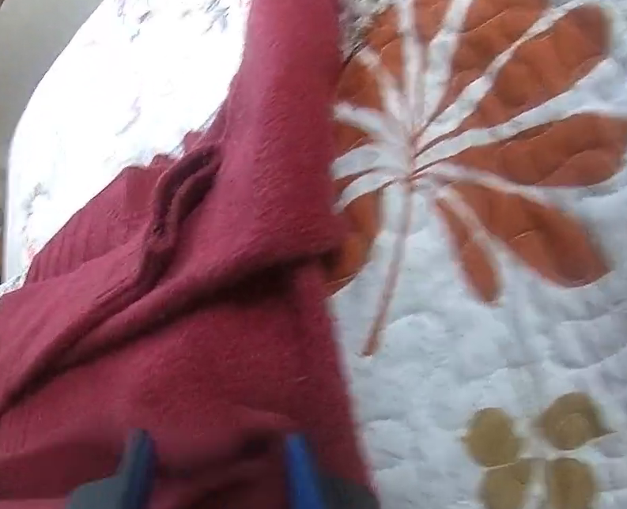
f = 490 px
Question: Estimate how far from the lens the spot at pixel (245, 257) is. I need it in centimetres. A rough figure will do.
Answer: 17 cm from the camera.

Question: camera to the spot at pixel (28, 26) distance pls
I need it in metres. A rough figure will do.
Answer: Its depth is about 1.61 m.

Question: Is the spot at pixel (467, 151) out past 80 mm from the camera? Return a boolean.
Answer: true

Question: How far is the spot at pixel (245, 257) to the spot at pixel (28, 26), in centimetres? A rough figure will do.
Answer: Approximately 207 cm.

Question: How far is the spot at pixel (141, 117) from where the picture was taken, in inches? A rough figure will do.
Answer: It's roughly 30 in from the lens.

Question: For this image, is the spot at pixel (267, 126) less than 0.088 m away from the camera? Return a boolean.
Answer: false

